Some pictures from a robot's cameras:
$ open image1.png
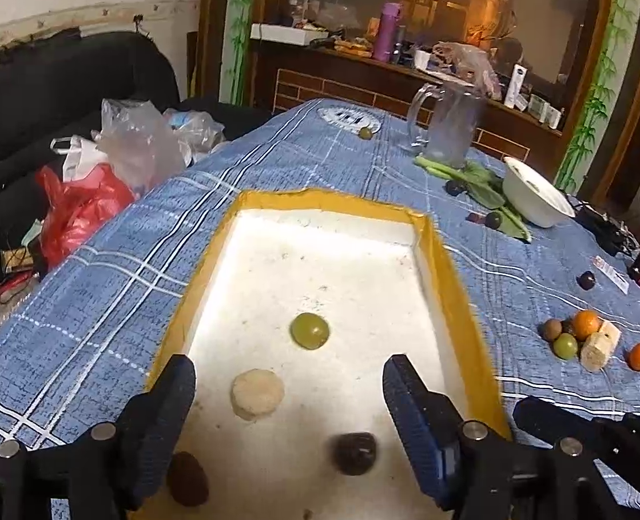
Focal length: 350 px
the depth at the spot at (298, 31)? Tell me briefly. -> Around 104.0 centimetres.
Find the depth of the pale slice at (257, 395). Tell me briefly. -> Estimated at 18.6 centimetres.
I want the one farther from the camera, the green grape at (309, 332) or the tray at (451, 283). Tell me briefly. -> The tray lies farther out.
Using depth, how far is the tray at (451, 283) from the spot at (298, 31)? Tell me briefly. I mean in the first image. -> About 113.8 centimetres apart.
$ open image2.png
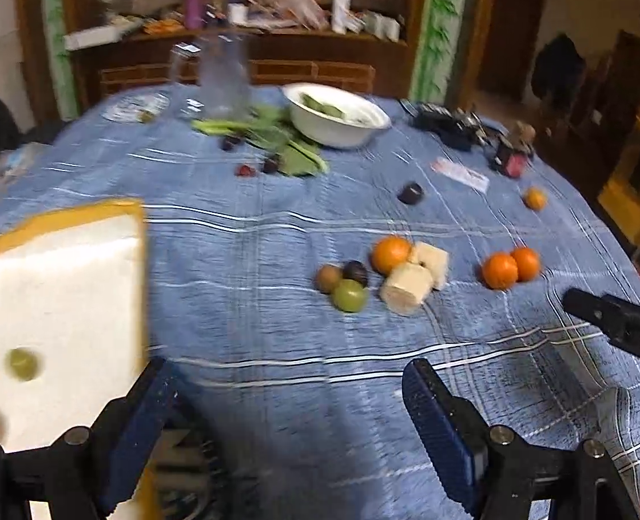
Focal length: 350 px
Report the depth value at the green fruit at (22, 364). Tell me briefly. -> About 17.1 centimetres from the camera.
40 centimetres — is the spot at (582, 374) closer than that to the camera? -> yes
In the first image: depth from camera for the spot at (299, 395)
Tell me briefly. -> Estimated at 20.9 centimetres.
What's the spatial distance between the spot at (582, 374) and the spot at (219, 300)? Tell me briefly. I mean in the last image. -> Somewhere around 32.7 centimetres.
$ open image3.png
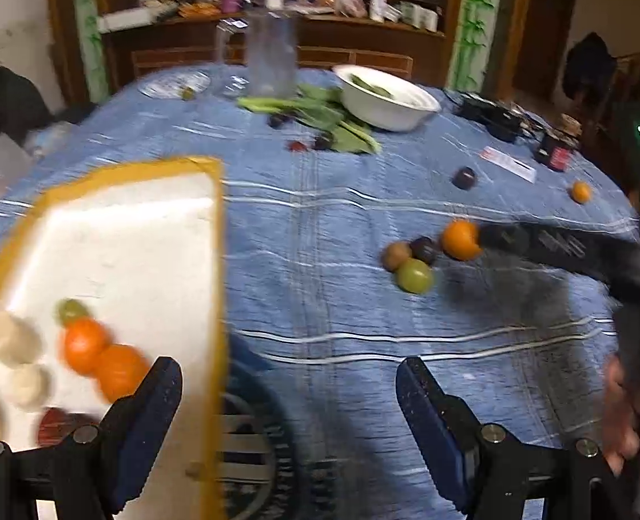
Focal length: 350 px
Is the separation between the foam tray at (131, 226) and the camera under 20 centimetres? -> no
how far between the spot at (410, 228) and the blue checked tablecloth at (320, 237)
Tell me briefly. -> Best guess: 8.5 centimetres.
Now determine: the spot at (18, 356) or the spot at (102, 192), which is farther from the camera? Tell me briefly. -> The spot at (102, 192) is more distant.
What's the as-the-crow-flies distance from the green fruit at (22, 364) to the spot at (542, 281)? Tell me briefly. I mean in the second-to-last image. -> Around 47.5 centimetres, point to point.
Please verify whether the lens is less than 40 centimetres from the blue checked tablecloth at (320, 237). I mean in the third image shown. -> yes
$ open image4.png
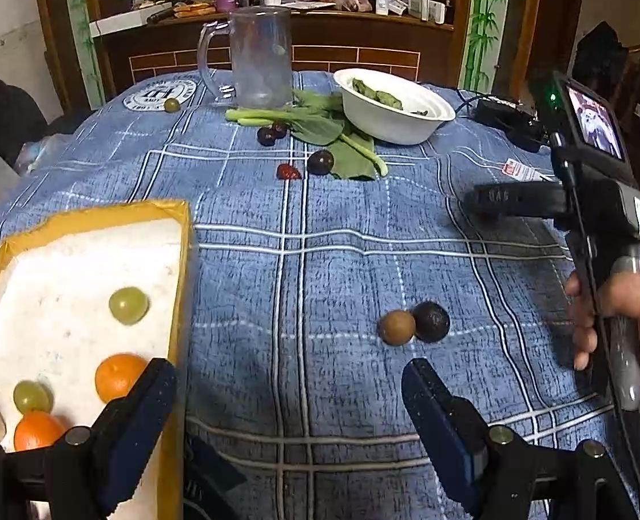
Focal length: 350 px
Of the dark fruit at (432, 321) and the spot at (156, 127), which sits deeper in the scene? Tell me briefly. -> My answer is the spot at (156, 127).
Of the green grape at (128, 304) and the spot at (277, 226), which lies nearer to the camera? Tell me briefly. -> The green grape at (128, 304) is the nearer one.
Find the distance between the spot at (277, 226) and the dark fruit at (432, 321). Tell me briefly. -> That's roughly 13.7 centimetres.
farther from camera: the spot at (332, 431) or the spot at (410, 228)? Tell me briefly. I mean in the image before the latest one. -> The farther one is the spot at (410, 228).
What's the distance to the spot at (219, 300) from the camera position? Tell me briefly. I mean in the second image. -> It's roughly 26.2 centimetres from the lens.
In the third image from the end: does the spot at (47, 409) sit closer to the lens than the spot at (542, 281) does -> yes
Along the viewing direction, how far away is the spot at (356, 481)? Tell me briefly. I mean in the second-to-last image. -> 14.5 centimetres from the camera.
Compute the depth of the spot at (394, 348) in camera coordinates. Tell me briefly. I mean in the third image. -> Close to 21.8 centimetres.
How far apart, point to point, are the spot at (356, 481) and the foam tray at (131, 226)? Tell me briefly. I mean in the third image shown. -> Around 26.2 centimetres, point to point.
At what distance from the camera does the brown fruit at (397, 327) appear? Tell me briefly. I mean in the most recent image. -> Looks like 20.4 centimetres.
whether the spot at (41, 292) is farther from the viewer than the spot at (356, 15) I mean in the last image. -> no
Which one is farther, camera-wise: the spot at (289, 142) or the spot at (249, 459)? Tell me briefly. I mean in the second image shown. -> Farther: the spot at (289, 142)
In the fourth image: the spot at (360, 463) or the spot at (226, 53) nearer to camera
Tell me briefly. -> Should be the spot at (360, 463).
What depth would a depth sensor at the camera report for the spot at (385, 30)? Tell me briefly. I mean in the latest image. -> That's 89.1 centimetres.
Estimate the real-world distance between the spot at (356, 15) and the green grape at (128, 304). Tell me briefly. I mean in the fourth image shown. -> Somewhere around 102.1 centimetres.
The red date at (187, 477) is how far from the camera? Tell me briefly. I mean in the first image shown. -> The red date at (187, 477) sits about 14.6 centimetres away.
